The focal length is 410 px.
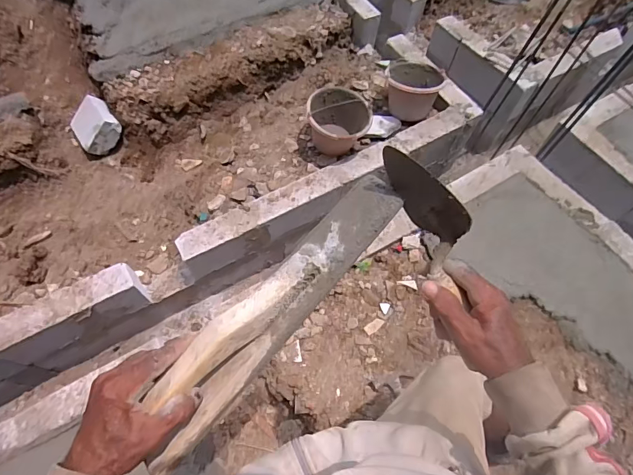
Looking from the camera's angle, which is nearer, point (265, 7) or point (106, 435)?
point (106, 435)

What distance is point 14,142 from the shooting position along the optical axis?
166.4 cm

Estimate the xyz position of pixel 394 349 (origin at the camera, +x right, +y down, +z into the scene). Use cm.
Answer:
(24.1, 34.8, 128.6)

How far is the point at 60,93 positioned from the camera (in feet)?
6.80

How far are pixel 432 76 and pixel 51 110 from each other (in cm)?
179.6

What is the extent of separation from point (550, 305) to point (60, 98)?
234.0 centimetres

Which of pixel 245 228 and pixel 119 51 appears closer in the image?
pixel 245 228

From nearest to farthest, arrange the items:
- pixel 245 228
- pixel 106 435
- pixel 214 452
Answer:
pixel 106 435 < pixel 214 452 < pixel 245 228

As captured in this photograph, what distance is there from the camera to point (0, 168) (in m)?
1.66

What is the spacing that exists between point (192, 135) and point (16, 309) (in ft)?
3.25

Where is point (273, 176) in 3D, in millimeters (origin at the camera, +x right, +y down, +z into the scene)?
(-166, -231, 1579)

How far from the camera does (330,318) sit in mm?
1334

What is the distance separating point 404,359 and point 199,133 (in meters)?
1.34

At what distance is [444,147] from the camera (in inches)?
72.06

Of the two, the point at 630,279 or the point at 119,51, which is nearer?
the point at 630,279

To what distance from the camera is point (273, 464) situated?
0.45 m

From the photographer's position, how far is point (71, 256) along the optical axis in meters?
1.44

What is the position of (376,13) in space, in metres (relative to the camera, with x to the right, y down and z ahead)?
(0.296, -1.106, 2.041)

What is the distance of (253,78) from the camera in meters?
1.94

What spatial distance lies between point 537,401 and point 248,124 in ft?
5.94

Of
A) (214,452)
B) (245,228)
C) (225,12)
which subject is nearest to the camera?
(214,452)

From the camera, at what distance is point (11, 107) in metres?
1.74

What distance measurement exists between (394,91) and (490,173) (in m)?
0.50
